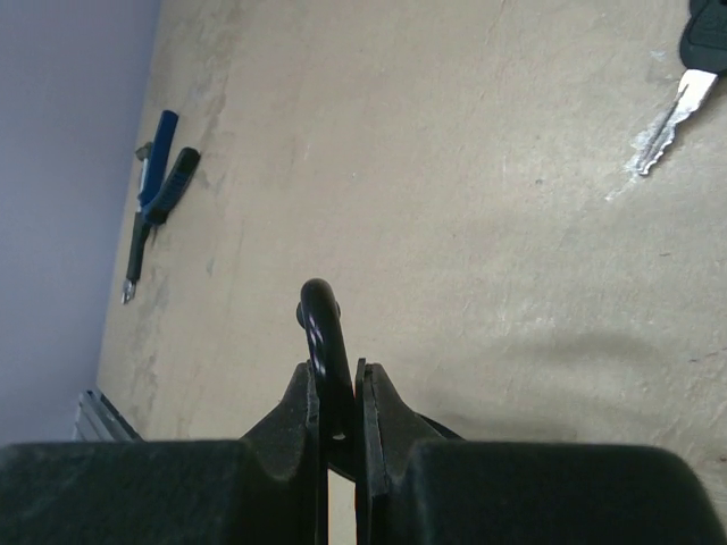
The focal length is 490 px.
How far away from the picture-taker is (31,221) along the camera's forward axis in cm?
63.0

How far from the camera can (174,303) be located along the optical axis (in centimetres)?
46.4

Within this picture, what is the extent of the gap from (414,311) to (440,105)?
0.097 meters

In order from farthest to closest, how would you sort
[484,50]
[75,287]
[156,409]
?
[75,287] > [156,409] > [484,50]

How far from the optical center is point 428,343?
0.703 ft

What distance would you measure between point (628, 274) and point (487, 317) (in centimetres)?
5.4

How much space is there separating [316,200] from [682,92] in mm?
196

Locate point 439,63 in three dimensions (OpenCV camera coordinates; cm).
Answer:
(3.6, -10.0, 23.6)

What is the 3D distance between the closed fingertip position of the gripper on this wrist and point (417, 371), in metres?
0.076

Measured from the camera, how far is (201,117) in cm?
48.3

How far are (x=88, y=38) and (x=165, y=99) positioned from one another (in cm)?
18.1

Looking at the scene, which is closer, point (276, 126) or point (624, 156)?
point (624, 156)

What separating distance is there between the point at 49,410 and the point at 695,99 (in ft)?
2.537

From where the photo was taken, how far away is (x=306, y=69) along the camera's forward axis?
0.335 metres

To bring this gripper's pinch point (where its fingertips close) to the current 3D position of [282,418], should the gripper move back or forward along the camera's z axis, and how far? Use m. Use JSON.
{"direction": "back", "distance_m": 0.053}

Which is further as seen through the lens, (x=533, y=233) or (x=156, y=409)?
(x=156, y=409)

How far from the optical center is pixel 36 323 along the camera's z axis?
641mm

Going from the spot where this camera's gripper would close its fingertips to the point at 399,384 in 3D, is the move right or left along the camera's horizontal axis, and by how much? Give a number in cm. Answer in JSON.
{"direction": "right", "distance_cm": 2.2}

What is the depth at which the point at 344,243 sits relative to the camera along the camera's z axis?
27.1 centimetres

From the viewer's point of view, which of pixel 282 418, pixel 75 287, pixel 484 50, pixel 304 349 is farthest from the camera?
pixel 75 287

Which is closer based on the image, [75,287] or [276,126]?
[276,126]

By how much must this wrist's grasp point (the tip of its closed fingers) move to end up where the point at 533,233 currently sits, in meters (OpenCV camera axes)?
(0.068, -0.043, 0.035)

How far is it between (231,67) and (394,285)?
0.311 metres

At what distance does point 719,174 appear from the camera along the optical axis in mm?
141

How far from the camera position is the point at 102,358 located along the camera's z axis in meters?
0.648

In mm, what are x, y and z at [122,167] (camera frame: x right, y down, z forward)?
(-344, -150, 693)

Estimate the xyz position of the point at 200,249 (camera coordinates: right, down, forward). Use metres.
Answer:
(-0.144, -0.020, 0.432)
